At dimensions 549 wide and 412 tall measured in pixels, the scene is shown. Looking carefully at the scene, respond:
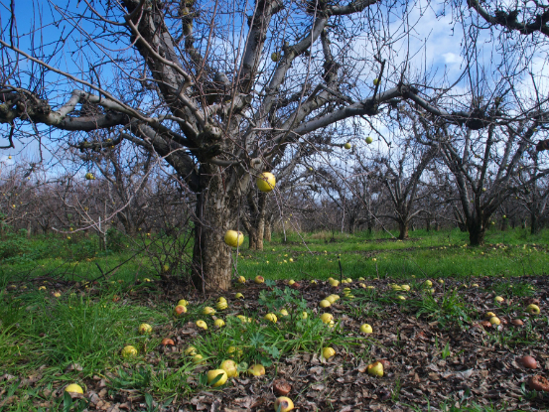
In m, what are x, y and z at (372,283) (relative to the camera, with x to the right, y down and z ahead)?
(1.21, 0.95, 3.98)

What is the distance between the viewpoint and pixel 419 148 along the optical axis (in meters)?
11.0

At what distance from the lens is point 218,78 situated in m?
3.47

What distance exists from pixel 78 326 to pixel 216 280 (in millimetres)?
1518

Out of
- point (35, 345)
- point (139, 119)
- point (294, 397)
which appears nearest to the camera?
point (294, 397)

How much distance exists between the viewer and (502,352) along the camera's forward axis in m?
2.20

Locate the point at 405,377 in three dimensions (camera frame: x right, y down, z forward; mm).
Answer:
(783, 1024, 1934)

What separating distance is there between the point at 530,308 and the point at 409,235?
16.1 m

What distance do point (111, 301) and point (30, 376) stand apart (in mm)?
1021

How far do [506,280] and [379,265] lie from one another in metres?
1.85

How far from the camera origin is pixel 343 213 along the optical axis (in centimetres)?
249

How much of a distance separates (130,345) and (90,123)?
2003 mm

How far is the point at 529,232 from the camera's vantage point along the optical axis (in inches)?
662

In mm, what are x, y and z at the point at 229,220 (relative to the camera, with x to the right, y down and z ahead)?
(-478, 160, 3547)

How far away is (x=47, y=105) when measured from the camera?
2535 millimetres

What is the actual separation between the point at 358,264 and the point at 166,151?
397cm

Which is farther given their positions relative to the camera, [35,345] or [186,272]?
[186,272]

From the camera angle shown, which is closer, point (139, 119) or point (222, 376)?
point (222, 376)

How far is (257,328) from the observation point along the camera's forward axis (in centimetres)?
229

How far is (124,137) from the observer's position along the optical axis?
3279 mm

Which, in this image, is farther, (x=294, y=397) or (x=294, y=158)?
(x=294, y=158)

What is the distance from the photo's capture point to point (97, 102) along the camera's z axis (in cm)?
254

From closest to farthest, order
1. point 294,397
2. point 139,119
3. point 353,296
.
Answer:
point 294,397
point 139,119
point 353,296
